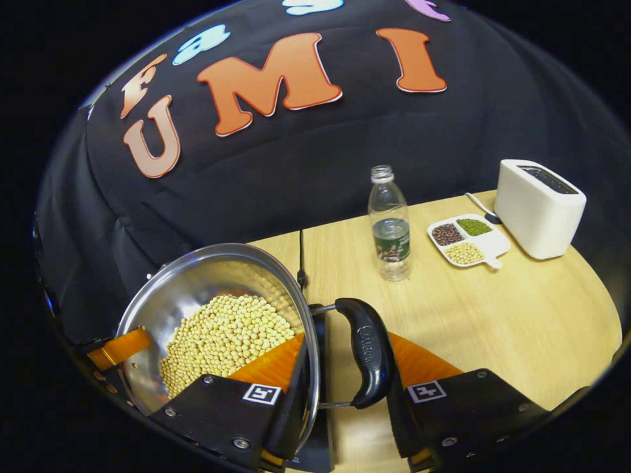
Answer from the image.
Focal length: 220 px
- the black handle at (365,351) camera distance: 0.092 m
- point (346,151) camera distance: 0.530 m
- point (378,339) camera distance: 0.097 m
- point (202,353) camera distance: 0.167 m
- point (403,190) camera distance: 0.598 m
